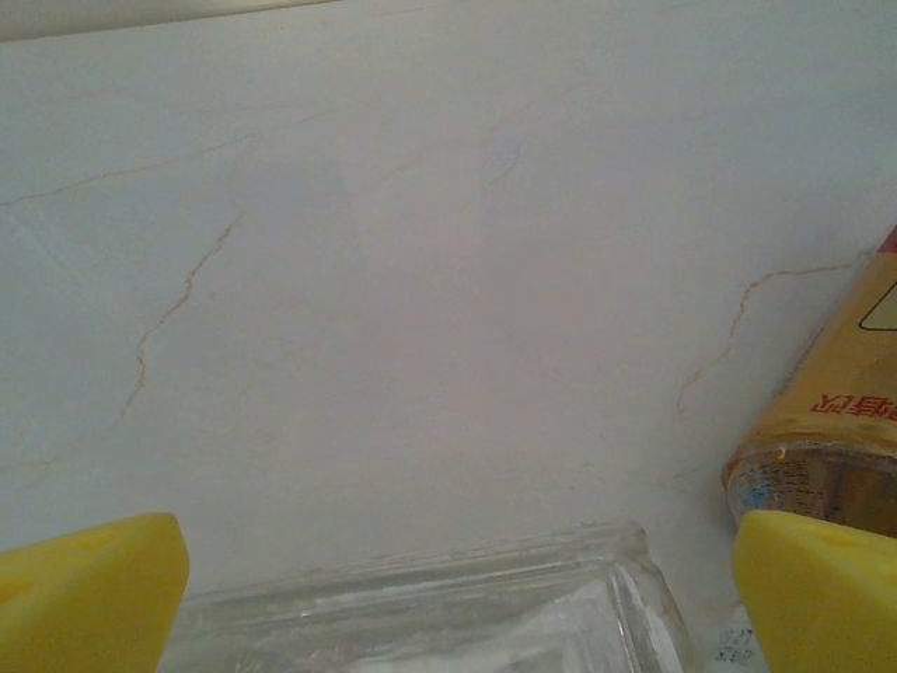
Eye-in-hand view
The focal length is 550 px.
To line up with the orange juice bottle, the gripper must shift right.
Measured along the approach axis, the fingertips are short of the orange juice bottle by 0.016m.
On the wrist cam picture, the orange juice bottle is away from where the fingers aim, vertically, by 0.005m up.
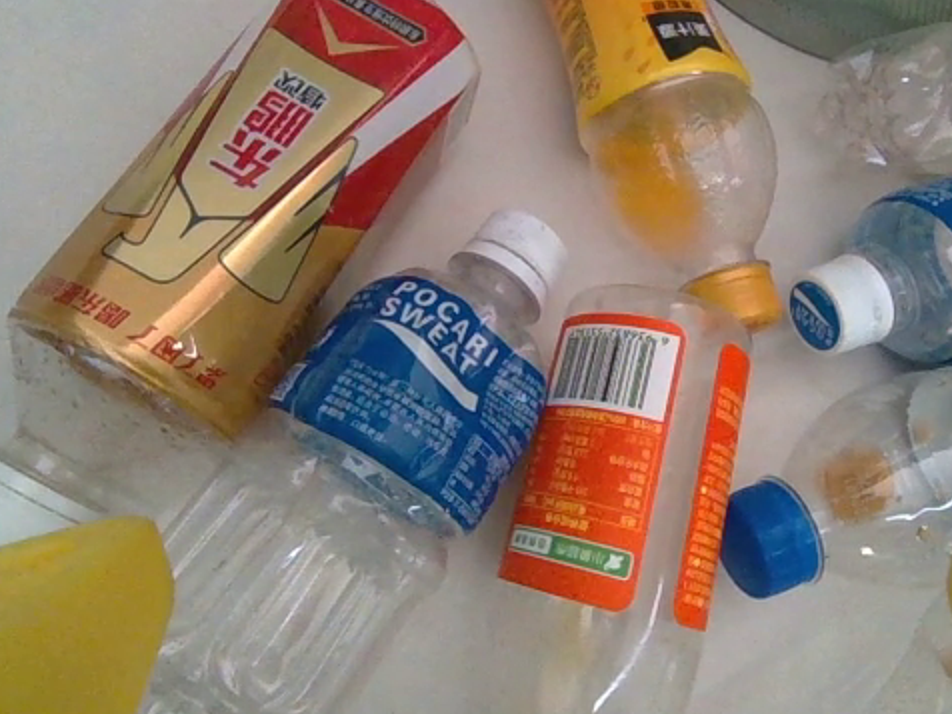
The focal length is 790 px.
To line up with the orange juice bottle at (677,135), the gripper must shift right.
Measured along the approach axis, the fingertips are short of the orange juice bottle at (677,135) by 0.181m.
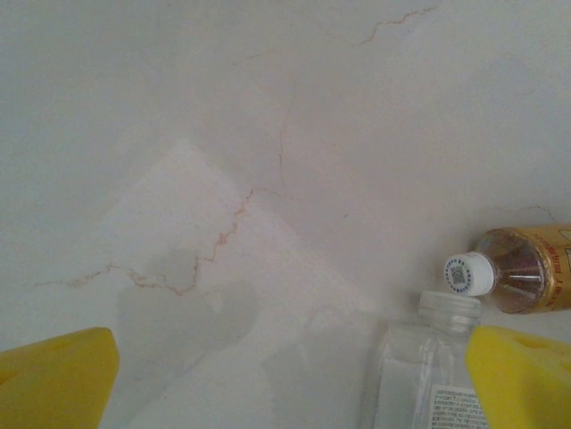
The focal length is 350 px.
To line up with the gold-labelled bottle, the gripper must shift right.
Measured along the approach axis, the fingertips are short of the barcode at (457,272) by 0.138m.
